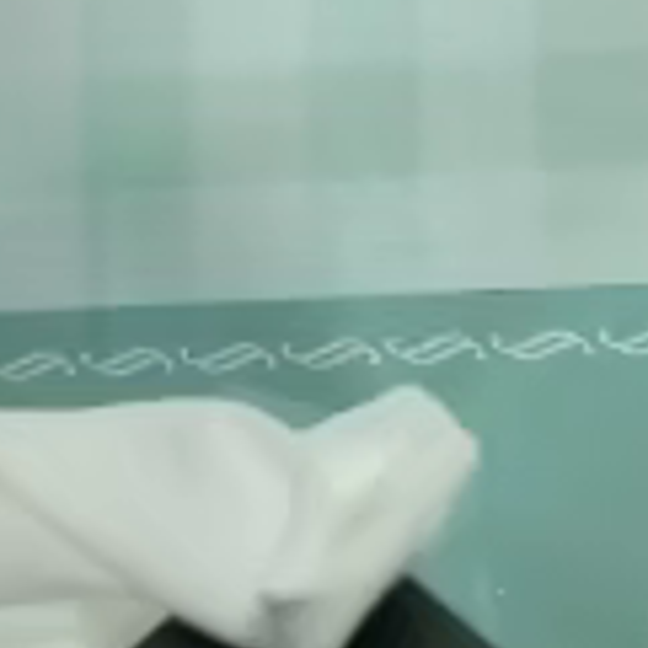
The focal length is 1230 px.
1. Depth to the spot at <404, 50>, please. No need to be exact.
44 cm
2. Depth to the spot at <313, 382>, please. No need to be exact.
43 cm
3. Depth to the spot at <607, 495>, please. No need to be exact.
41 cm
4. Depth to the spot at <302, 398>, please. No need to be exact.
43 cm
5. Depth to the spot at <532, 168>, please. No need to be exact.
43 cm
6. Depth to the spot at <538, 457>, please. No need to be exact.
42 cm
